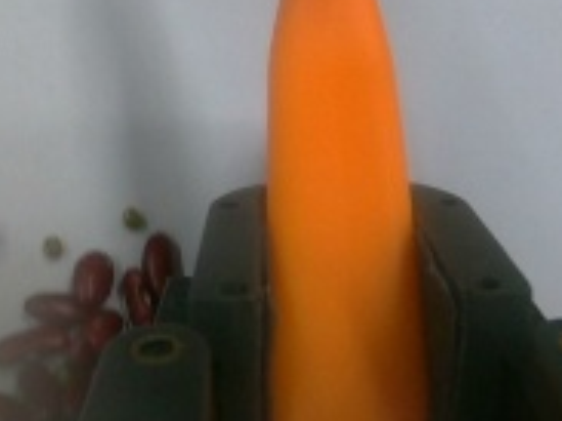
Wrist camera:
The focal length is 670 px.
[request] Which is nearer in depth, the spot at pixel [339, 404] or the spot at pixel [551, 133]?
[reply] the spot at pixel [339, 404]
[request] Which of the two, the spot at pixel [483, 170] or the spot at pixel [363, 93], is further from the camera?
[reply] It's the spot at pixel [483, 170].
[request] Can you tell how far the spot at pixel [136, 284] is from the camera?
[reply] Its depth is about 155 mm.
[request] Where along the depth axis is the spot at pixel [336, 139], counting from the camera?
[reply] I'd say 90 mm.
